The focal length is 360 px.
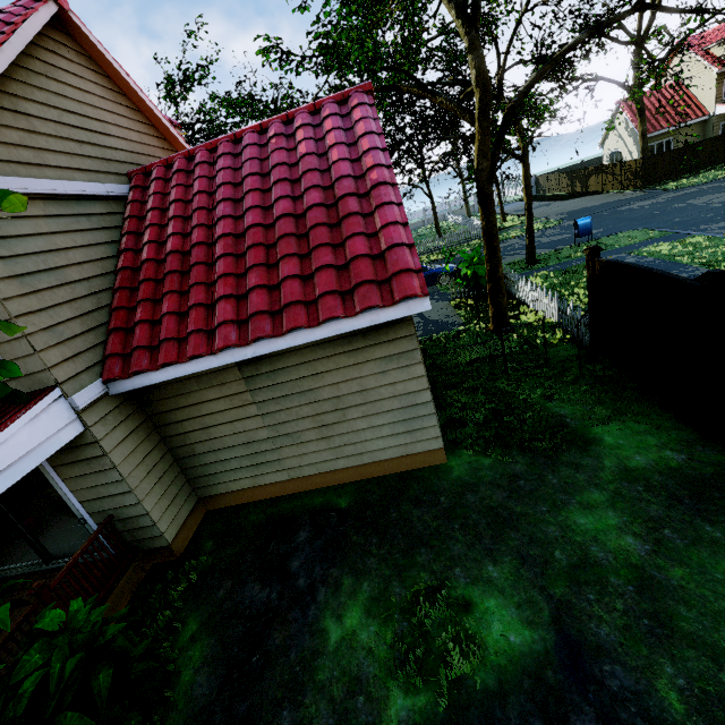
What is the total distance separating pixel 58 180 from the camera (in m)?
5.85

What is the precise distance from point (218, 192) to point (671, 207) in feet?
80.4

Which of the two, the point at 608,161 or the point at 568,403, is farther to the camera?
the point at 608,161

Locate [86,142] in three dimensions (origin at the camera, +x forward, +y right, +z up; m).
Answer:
(6.74, -5.13, 4.10)

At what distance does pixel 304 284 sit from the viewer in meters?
5.50

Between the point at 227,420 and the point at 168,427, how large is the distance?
115 cm

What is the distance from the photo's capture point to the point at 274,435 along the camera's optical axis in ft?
21.7

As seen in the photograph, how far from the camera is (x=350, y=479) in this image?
22.9 ft

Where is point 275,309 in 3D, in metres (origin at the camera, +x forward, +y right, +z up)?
(5.45, -1.30, 0.79)

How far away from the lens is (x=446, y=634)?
13.5 ft

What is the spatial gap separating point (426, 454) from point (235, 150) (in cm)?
697

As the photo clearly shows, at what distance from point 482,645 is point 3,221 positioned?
26.3 feet

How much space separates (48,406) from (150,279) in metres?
2.50

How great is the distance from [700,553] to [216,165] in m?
9.41

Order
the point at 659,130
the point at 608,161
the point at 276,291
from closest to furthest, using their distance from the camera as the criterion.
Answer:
the point at 276,291 → the point at 659,130 → the point at 608,161

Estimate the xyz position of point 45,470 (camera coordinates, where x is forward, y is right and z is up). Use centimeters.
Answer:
(577, -504, -172)

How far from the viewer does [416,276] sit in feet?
16.6

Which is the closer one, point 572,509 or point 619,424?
point 572,509

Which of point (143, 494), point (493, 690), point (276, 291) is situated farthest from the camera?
point (143, 494)

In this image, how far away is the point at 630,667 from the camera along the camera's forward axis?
3398mm

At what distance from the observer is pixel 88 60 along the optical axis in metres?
7.33

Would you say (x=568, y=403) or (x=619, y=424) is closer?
(x=619, y=424)

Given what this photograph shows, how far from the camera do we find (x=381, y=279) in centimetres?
519
